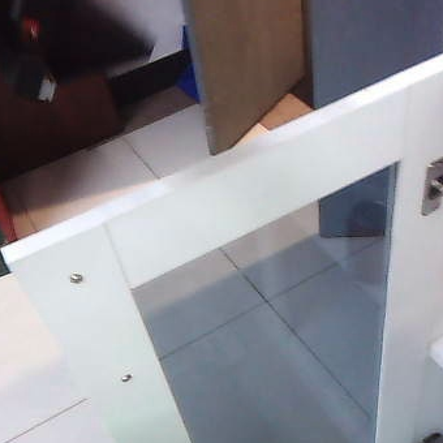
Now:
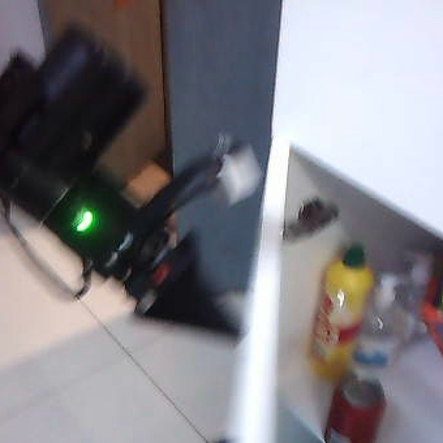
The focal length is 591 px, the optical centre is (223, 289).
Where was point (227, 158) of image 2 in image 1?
moved
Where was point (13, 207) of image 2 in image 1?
moved
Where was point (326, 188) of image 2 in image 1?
out of view
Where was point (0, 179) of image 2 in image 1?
moved
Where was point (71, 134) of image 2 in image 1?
moved
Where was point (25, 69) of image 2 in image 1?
moved
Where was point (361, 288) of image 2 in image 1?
out of view
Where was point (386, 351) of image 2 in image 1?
out of view
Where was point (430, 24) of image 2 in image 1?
out of view
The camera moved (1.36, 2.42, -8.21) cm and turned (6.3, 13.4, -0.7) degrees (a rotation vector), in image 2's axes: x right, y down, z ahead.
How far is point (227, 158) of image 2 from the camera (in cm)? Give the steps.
Match in image 1: it moved, so can't triangulate
Estimated depth ≈ 36.8 cm
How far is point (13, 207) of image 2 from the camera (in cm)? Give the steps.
Match in image 1: it moved, so can't triangulate
Estimated depth ≈ 37.8 cm
